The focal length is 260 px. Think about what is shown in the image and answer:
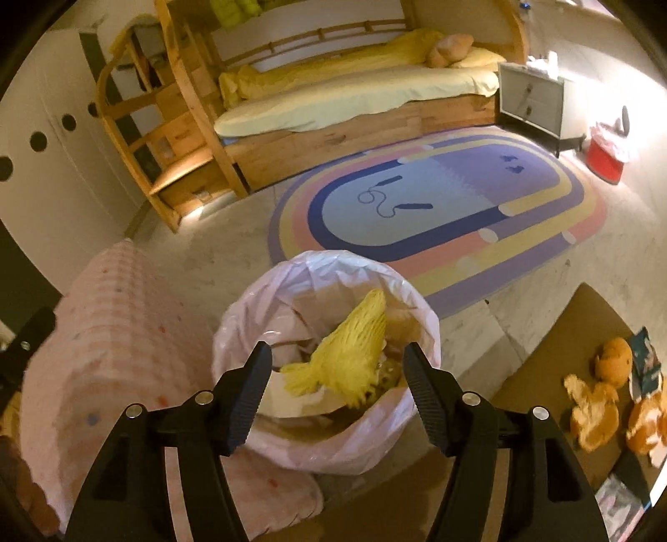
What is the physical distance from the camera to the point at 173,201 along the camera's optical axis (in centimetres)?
118.2

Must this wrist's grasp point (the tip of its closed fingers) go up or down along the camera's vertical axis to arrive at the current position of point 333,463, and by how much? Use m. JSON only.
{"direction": "down", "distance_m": 0.132}

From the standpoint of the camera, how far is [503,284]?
0.55m

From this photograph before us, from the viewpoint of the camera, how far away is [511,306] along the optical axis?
507 mm

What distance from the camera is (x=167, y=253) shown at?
108.6cm

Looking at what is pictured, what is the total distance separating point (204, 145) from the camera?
1197 millimetres

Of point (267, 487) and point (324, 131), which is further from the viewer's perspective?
point (324, 131)

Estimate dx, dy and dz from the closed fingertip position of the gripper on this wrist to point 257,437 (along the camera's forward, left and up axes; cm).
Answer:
(9.7, 8.5, -12.4)

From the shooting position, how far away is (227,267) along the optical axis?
864 millimetres

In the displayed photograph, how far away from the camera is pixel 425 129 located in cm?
109.9

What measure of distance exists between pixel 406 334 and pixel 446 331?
26.4 cm

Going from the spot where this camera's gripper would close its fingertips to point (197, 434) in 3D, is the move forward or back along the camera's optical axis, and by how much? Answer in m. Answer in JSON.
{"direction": "back", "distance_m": 0.073}

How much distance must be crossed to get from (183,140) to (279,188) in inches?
29.00

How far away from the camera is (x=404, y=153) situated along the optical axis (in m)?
1.05

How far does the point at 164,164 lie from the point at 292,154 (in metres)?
0.86

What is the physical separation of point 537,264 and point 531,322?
19.1 centimetres

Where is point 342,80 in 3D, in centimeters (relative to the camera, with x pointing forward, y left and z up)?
(110.1, -2.8, 113.0)

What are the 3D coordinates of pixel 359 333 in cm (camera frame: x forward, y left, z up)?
(27.6, -2.4, -5.4)

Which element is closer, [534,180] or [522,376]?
[522,376]

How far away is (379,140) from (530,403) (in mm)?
1245

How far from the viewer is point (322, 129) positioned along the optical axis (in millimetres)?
1011

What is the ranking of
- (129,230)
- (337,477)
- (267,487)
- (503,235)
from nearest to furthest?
(267,487)
(337,477)
(503,235)
(129,230)

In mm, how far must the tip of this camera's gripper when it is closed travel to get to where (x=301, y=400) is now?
217

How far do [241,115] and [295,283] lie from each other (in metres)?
0.99

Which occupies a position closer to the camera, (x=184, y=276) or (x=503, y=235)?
(x=503, y=235)

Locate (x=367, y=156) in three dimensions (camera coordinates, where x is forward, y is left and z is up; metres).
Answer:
(1.102, -0.144, 0.599)

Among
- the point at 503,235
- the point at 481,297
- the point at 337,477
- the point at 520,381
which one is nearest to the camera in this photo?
the point at 520,381
